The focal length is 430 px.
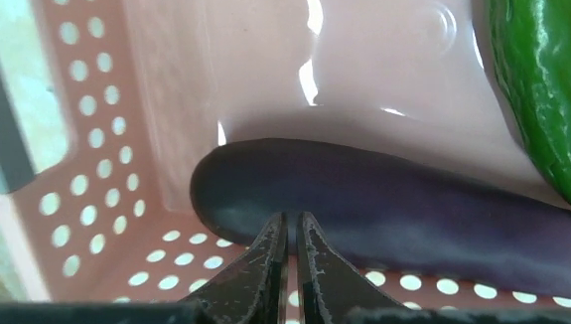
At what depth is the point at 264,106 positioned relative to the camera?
0.664 feet

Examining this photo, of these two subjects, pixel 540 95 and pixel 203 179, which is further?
pixel 203 179

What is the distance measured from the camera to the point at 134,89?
210 millimetres

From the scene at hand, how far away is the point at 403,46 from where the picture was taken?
6.90 inches

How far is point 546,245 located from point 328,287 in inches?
4.39

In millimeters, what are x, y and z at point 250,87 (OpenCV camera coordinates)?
(-16, -34, 201)

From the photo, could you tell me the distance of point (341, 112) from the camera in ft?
0.64

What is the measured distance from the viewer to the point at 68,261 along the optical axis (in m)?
0.17

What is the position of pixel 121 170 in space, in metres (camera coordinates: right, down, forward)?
(-0.076, 0.004, 0.204)

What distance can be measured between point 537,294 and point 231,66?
15.8 centimetres

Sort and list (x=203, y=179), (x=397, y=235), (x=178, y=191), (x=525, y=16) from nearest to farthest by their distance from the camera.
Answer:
(x=525, y=16), (x=397, y=235), (x=203, y=179), (x=178, y=191)

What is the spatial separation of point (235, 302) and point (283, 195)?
97mm

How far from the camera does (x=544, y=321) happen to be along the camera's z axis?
0.03 meters

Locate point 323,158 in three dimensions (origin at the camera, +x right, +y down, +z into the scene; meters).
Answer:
(0.015, -0.001, 0.173)

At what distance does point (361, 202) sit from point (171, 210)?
12.0 centimetres

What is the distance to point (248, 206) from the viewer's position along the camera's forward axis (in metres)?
0.17

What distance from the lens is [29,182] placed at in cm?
15.7

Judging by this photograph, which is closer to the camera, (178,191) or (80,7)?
(80,7)

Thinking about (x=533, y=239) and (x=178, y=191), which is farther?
(x=178, y=191)

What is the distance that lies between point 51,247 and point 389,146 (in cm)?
14.6

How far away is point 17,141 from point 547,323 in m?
0.17

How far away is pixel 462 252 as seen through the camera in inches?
6.13

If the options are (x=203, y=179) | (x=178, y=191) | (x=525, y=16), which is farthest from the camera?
(x=178, y=191)
